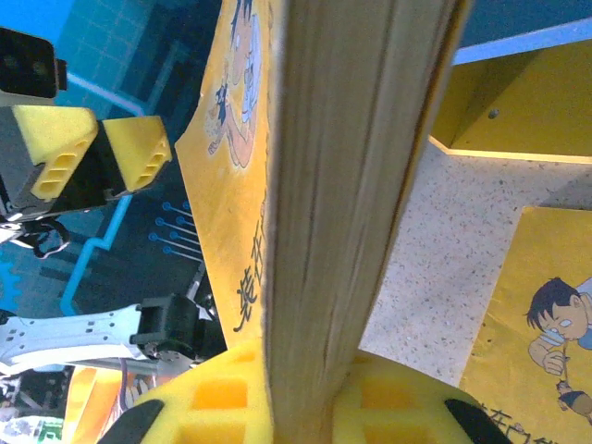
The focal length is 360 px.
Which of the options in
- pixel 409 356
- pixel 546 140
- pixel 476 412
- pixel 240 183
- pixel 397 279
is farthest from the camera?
pixel 397 279

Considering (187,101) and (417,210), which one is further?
(187,101)

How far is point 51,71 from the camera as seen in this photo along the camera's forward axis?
26.6 centimetres

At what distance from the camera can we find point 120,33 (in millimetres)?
647

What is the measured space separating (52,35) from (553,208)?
2.495 ft

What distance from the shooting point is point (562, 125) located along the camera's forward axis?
0.268 meters

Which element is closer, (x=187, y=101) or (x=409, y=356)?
(x=409, y=356)

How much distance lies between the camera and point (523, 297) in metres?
0.249

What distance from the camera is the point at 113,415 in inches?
31.21

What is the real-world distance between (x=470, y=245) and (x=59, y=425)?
43.38 inches

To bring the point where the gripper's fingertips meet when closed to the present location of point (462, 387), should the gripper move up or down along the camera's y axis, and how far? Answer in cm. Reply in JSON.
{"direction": "down", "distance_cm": 8.3}

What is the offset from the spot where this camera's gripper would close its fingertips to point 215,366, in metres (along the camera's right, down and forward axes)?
(-0.018, -0.006, -0.019)

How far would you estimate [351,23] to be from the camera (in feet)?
0.116

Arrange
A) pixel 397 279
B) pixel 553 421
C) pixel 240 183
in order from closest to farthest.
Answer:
pixel 240 183, pixel 553 421, pixel 397 279

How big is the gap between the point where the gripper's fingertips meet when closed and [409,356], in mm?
259

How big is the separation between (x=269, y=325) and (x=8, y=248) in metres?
0.825

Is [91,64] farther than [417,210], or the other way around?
[91,64]

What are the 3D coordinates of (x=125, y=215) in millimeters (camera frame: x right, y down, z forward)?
(-355, -20, 743)

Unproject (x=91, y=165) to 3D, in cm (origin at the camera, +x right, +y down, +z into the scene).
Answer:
(-16.1, -4.7, 28.0)

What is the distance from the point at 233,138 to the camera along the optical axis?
0.521ft

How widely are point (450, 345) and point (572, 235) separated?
0.396 feet

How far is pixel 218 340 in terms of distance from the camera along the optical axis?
1.734ft

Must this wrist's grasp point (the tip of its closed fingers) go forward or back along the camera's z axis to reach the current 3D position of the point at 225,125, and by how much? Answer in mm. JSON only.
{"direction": "forward", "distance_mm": 75}

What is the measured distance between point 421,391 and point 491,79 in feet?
1.165

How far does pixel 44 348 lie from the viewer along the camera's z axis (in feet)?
1.544

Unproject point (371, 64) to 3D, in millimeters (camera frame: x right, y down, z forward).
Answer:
(8, -17, 38)

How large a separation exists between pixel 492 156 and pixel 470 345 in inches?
6.44
